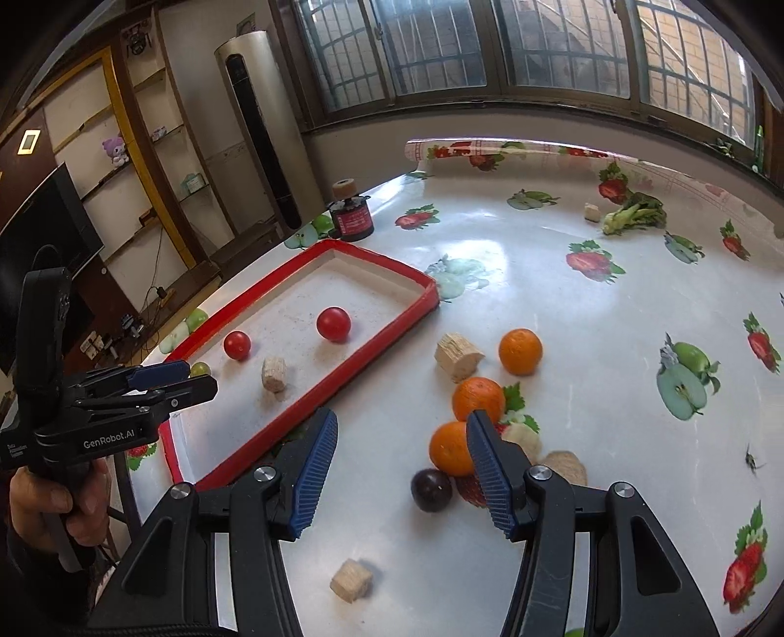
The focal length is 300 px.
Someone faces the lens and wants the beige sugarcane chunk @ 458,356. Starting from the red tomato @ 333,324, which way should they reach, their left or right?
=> Left
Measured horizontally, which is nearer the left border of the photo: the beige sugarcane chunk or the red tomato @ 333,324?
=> The red tomato
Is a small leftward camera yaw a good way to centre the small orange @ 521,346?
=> No
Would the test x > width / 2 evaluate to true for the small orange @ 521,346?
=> Yes
